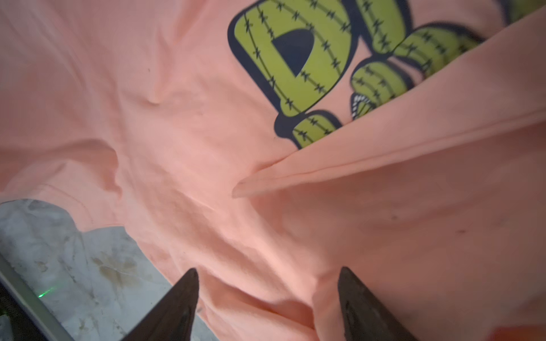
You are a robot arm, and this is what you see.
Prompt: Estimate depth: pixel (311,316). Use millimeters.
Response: approximately 124 mm

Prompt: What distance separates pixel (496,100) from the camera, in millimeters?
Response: approximately 91 mm

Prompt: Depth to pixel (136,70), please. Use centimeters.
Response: approximately 16 cm

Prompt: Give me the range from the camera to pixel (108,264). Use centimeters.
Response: approximately 18 cm

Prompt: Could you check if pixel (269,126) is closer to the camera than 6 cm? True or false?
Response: false

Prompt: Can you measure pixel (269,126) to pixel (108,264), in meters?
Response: approximately 0.20 m

